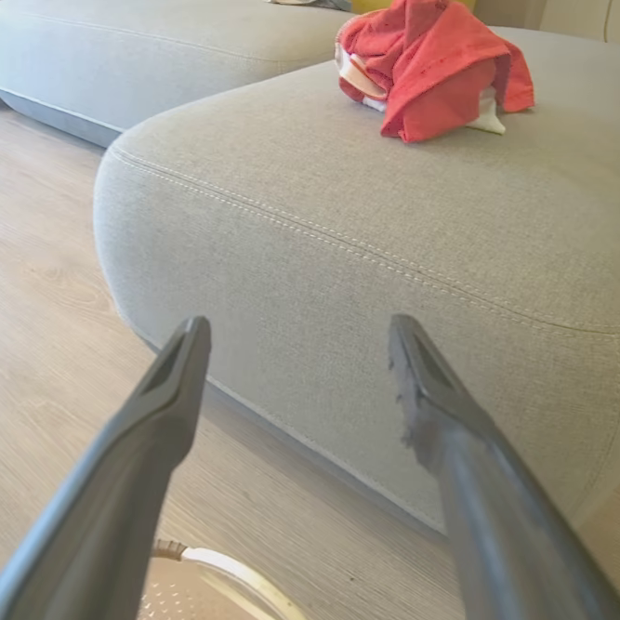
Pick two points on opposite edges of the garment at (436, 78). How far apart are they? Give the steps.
Real span ~ 13.6 cm
Edge pixels: (387, 7), (467, 123)
Span in pixels = sqrt((467 - 387)**2 + (123 - 7)**2) = 141 px
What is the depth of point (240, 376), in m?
0.468
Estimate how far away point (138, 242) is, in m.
0.463
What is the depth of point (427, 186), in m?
0.359
